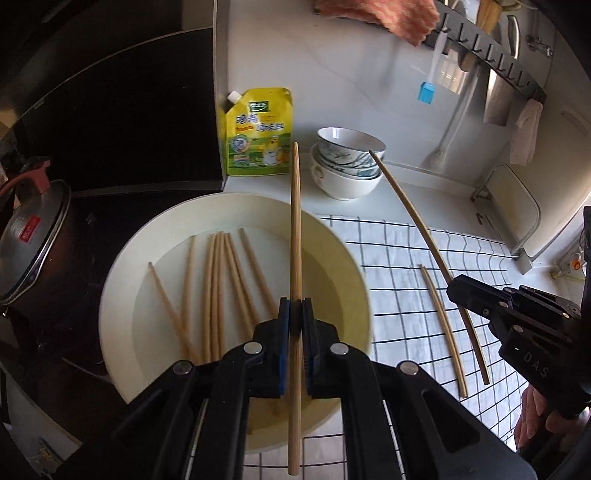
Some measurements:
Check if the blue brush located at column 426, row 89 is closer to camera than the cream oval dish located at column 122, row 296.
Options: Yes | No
No
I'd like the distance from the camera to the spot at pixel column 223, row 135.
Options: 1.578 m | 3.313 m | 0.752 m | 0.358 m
0.358 m
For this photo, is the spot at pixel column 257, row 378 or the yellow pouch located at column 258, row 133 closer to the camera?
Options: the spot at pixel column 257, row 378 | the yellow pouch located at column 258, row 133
the spot at pixel column 257, row 378
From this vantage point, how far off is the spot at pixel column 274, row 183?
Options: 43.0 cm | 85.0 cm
43.0 cm
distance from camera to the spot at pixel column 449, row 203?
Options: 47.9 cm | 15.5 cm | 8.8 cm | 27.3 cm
47.9 cm
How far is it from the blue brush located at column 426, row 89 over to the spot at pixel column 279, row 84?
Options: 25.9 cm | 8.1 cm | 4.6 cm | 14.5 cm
25.9 cm
